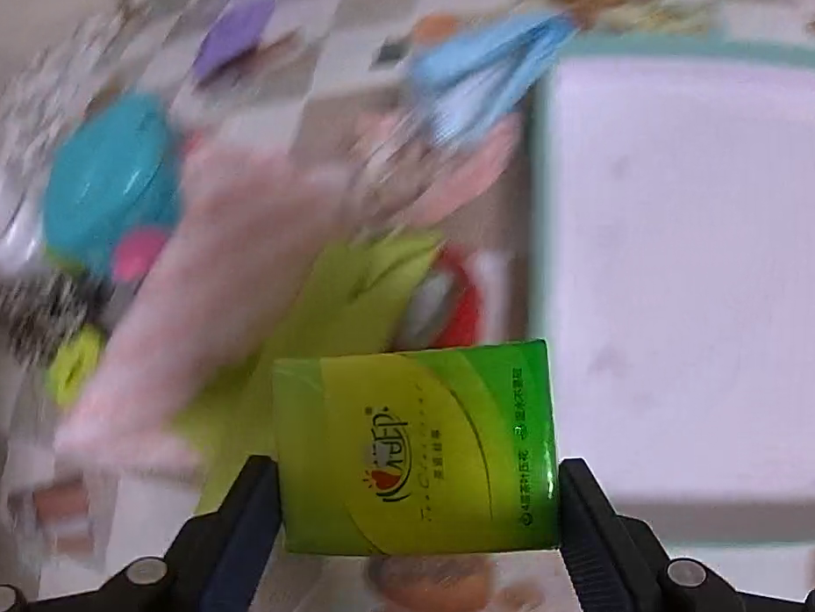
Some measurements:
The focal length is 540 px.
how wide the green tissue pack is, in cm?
About 6.0 cm.
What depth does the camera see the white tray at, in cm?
About 18.9 cm.
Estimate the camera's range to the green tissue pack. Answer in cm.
About 11.0 cm.
